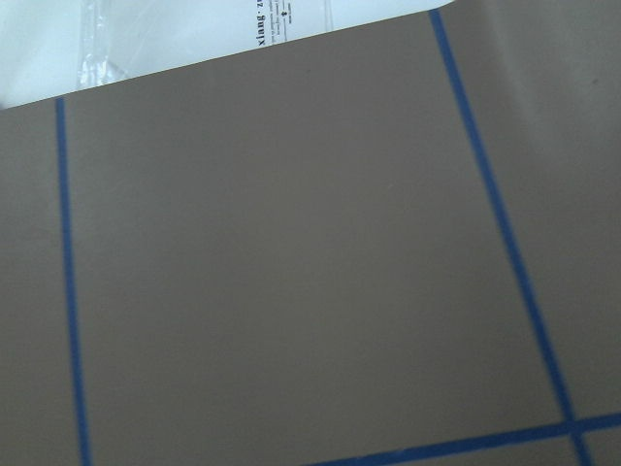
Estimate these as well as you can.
(1) Quick sanity check: point 411,352 more than 0.2 meters out from the camera? Answer yes or no.
Solution: Yes.
(2) How far does the camera sit from point 571,271 (m)? Number only.
Solution: 0.375
(3) I want to know how far point 36,206 is from point 222,307. Use m. Number only.
Solution: 0.220
